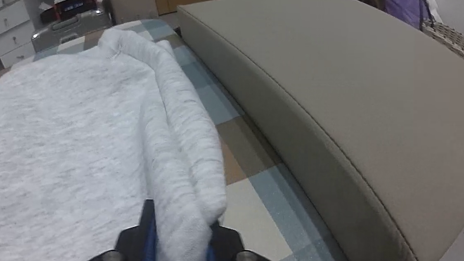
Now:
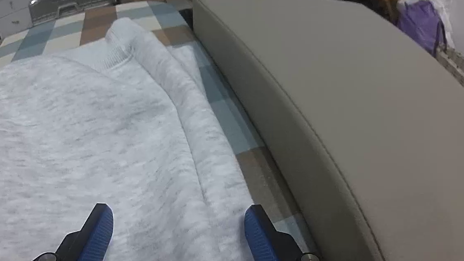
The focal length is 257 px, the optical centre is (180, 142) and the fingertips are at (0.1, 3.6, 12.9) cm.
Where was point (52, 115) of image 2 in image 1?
[59, 90]
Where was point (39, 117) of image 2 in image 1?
[48, 93]
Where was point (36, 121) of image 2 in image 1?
[46, 96]
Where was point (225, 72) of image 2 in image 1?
[212, 69]
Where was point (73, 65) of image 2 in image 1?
[73, 55]
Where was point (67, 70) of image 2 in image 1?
[69, 59]
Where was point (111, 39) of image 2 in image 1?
[102, 43]
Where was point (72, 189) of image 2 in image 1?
[78, 154]
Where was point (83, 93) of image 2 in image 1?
[82, 71]
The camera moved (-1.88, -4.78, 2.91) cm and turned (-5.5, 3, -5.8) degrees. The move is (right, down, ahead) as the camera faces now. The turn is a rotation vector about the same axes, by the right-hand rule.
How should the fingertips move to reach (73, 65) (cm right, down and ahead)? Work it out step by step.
Same point in image 1: (73, 55)
Lens distortion: too large to triangulate
Depth ≈ 19.2 cm
Right of the camera ≈ -8.9 cm
Down from the camera ≈ -6.3 cm
Offset = (right, down, depth) − fingertips = (-8.9, -6.3, 19.2) − (0.1, 3.6, 12.9) = (-9.0, -9.9, 6.3) cm
If I closed now, would that point be between the fingertips? no
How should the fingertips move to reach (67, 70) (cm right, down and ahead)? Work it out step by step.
Same point in image 1: (69, 59)
Lens distortion: too large to triangulate
Depth ≈ 18.8 cm
Right of the camera ≈ -9.2 cm
Down from the camera ≈ -5.8 cm
Offset = (right, down, depth) − fingertips = (-9.2, -5.8, 18.8) − (0.1, 3.6, 12.9) = (-9.3, -9.4, 5.9) cm
If I closed now, would that point be between the fingertips? no
